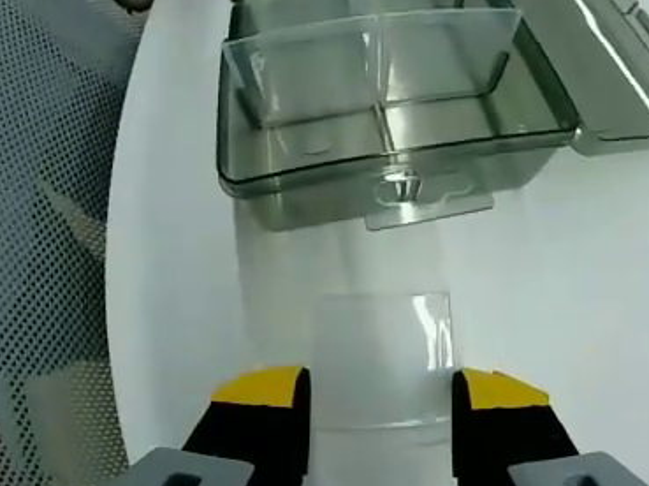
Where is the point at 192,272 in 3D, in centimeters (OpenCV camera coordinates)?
(-5.4, 1.2, 14.5)

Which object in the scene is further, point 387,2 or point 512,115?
point 387,2

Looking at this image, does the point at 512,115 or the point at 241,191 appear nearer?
the point at 241,191

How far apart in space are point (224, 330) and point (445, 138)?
0.119 metres

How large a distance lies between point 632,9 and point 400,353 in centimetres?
23.4

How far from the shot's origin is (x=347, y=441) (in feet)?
0.392

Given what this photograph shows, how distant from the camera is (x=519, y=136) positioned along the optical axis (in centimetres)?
9.5

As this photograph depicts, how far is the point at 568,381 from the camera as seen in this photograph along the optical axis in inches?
4.45

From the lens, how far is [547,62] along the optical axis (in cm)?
10.4

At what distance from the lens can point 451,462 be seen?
11.2 centimetres

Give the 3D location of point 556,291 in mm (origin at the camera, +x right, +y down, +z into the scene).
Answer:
(89, 21, 124)

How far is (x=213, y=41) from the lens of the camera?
18.4cm

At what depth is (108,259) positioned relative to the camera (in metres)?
0.152

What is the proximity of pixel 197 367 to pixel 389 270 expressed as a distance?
8.3cm

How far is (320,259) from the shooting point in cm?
14.0

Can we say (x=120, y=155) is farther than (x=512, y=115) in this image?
Yes

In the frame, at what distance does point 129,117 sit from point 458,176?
0.562 ft
